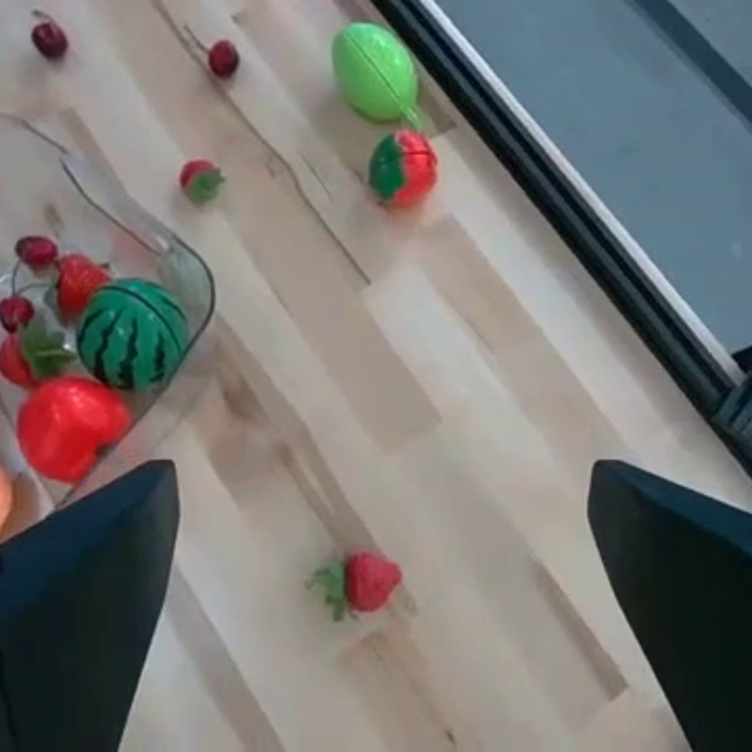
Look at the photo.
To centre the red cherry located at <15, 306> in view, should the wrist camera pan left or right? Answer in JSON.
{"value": "left"}
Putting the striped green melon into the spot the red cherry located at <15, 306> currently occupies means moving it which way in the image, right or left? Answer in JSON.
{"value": "left"}
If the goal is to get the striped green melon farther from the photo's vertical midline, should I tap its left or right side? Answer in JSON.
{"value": "right"}
